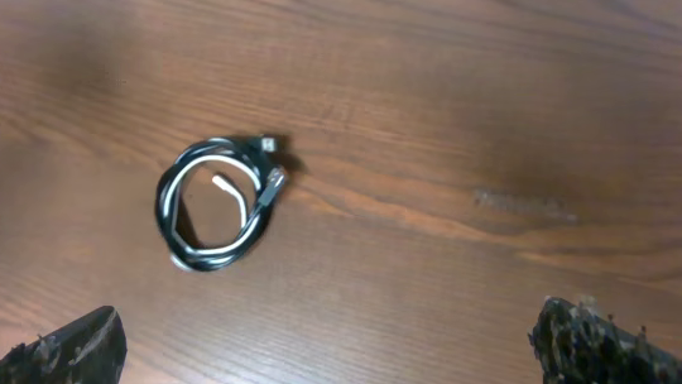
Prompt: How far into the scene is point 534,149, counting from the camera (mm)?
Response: 367 mm

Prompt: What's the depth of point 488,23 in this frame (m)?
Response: 0.409 m

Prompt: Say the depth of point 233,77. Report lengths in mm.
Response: 429 mm

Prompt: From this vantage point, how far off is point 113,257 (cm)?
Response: 38.9 cm

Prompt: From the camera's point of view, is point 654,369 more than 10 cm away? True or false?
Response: false

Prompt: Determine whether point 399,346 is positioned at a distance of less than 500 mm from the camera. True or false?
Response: true

